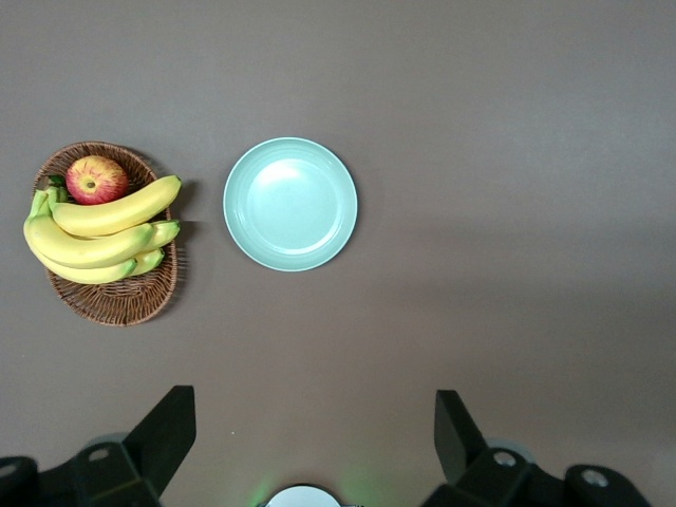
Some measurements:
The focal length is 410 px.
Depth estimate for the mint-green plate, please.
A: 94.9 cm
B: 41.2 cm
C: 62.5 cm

C

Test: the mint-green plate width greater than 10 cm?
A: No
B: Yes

B

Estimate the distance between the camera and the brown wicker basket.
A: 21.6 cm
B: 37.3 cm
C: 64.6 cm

C

